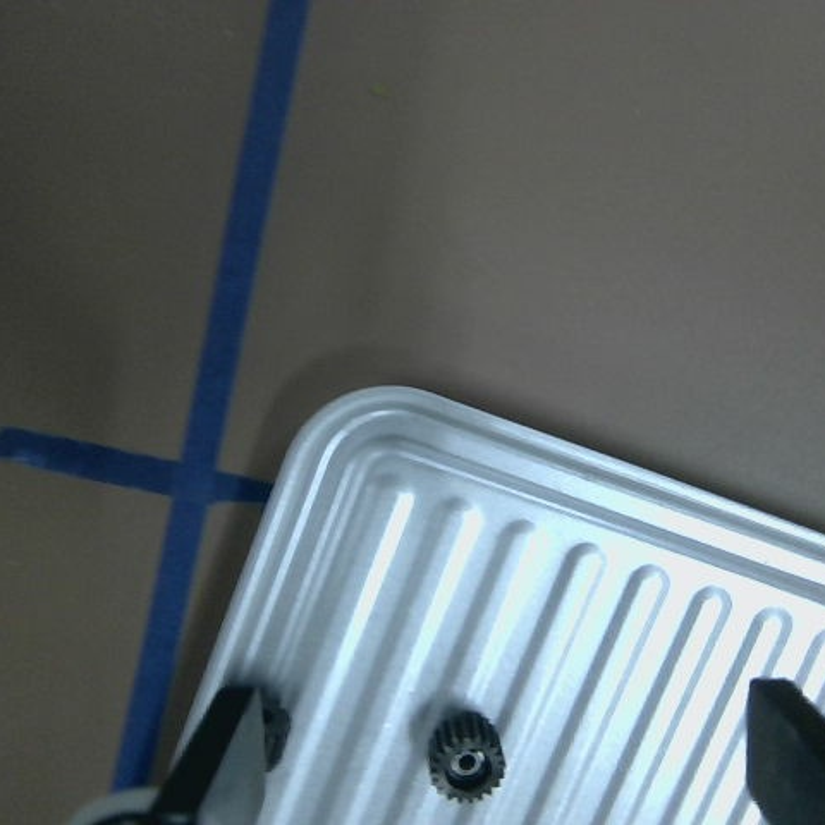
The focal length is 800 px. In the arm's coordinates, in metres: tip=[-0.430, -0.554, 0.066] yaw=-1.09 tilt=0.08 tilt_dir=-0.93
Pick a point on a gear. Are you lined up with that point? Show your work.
Gear: at (468, 757)
Where the gripper would land: (463, 594)
Offset right in the image: about 0.001 m
Offset up in the image: about -0.047 m
Image right, in the arm's axes = (cos(yaw), sin(yaw)) = (cos(-1.09), sin(-1.09)) = (0.462, -0.887)
Image up, in the arm's axes = (-sin(yaw), cos(yaw)) = (0.887, 0.462)
Move = offset right * image right + offset up * image up = 0.001 * (0.462, -0.887) + (-0.047) * (0.887, 0.462) = (-0.041, -0.023) m
New position = tip + move = (-0.430, -0.554) + (-0.041, -0.023) = (-0.471, -0.577) m
Length of the move = sqrt((-0.041)^2 + (-0.023)^2) = 0.047 m
Lined up (within 0.02 m)? 0.047 >= 0.02, so no
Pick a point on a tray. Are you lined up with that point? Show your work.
Tray: at (401, 416)
Where the gripper would land: (463, 594)
Offset right in the image: about -0.017 m
Offset up in the image: about 0.052 m
Image right, in the arm's axes = (cos(yaw), sin(yaw)) = (cos(-1.09), sin(-1.09)) = (0.462, -0.887)
Image up, in the arm's axes = (-sin(yaw), cos(yaw)) = (0.887, 0.462)
Move = offset right * image right + offset up * image up = -0.017 * (0.462, -0.887) + 0.052 * (0.887, 0.462) = (0.038, 0.039) m
New position = tip + move = (-0.430, -0.554) + (0.038, 0.039) = (-0.392, -0.515) m
Length of the move = sqrt(0.038^2 + 0.039^2) = 0.054 m
Lined up (within 0.02 m)? 0.054 >= 0.02, so no
